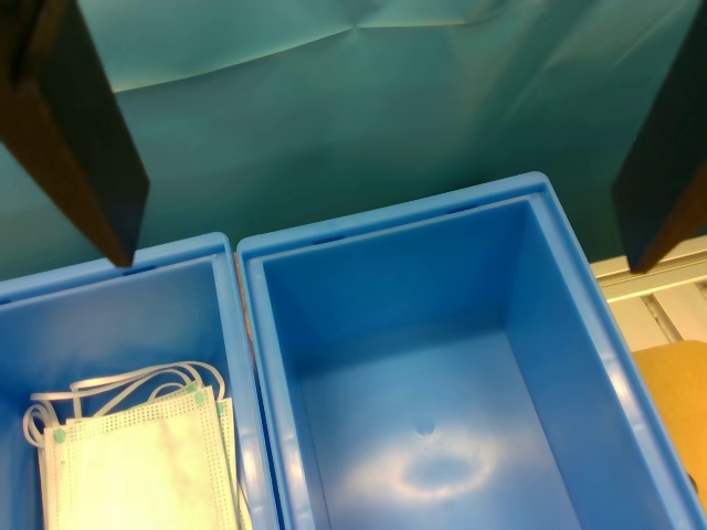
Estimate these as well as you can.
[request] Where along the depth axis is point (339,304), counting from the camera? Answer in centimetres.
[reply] Its depth is about 36.9 centimetres.
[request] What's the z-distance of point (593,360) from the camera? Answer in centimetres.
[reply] Maybe 29.3 centimetres.
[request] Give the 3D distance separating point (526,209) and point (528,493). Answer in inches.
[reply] Roughly 6.3 inches.
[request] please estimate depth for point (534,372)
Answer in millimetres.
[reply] Roughly 382 millimetres.
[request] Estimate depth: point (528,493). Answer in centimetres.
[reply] Close to 37.5 centimetres.
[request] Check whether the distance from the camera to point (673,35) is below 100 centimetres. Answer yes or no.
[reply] yes
